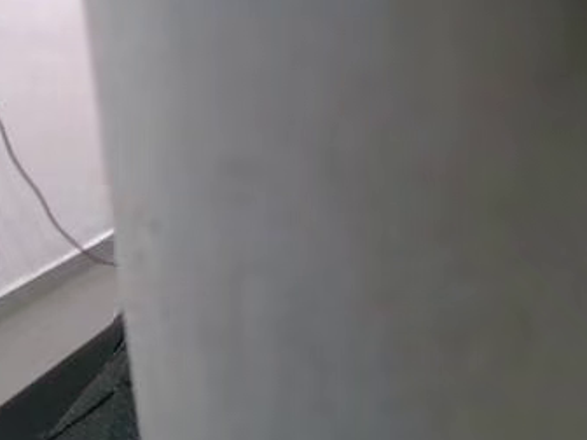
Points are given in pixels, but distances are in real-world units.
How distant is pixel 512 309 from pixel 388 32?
22 millimetres

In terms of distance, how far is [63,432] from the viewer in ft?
0.276

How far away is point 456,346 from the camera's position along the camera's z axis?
0.173ft

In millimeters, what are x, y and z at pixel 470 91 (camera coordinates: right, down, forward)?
(12, -9, 49)

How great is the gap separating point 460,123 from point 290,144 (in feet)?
0.039

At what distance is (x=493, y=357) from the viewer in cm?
5.3

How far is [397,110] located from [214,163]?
14 mm

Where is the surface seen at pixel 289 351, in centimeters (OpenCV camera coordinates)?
(0.0, 1.0, 5.4)

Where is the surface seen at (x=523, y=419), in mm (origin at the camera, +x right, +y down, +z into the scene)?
(17, 15, 54)

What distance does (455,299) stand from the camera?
0.170 ft

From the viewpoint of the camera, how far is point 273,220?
2.04 inches

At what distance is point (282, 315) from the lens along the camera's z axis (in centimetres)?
5.3

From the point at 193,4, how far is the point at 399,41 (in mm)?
15

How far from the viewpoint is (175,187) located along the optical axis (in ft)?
0.177

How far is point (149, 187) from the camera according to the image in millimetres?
55

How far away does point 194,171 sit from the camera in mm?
53
